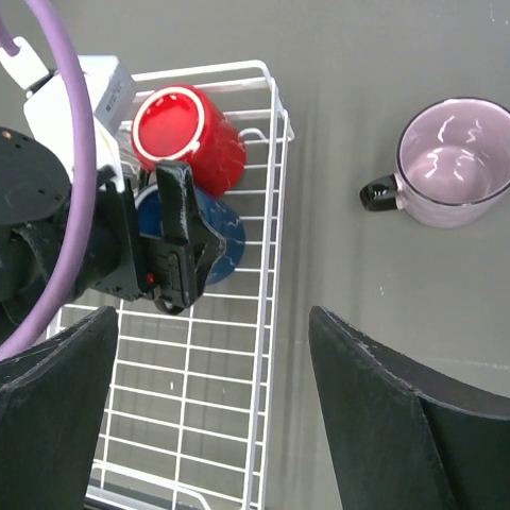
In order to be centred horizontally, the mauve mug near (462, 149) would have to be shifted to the left.
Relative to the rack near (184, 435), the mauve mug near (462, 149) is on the right in the image.
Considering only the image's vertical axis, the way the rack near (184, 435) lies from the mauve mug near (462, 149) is down.
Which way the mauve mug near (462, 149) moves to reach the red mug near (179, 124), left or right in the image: left.
